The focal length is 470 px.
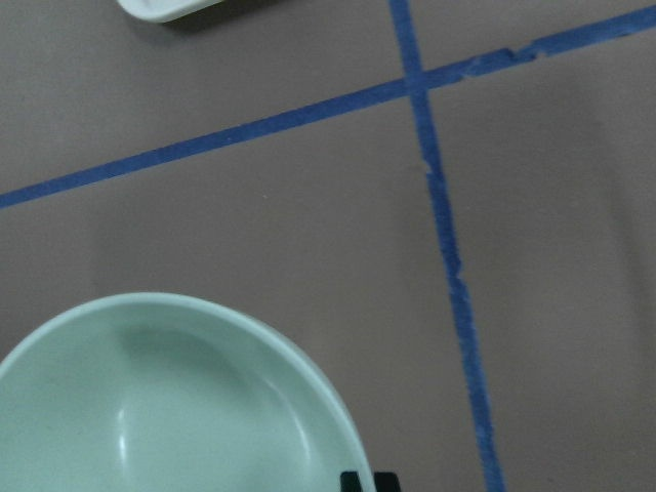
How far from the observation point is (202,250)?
0.972ft

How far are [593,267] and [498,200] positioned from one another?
5.6cm

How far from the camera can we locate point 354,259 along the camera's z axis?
0.267 metres

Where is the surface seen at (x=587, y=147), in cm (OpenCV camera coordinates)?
(12.5, -4.7, 22.9)

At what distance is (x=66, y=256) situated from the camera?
329 mm

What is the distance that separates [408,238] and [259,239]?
8.9cm

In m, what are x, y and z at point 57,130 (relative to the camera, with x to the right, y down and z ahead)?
(-0.186, -0.078, 0.325)

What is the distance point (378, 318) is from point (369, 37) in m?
0.154

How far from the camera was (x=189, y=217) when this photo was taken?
0.298m

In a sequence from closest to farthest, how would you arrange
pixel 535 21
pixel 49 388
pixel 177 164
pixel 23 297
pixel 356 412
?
pixel 49 388
pixel 535 21
pixel 356 412
pixel 177 164
pixel 23 297

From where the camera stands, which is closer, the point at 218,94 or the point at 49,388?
the point at 49,388

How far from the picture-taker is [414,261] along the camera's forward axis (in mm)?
257

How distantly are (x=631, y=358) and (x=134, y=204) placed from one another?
11.68 inches

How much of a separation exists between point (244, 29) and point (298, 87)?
0.050m

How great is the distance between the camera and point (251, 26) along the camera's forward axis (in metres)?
0.277

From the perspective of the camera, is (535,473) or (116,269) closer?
(535,473)

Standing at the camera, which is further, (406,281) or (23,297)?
(23,297)

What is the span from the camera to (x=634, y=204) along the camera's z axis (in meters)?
0.225

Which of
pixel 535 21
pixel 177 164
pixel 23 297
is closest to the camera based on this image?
pixel 535 21

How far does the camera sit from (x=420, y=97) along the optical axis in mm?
251

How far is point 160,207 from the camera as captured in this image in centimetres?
30.4

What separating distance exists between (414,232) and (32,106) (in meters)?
0.279

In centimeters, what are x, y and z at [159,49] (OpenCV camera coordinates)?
(-10.7, -12.2, 29.7)
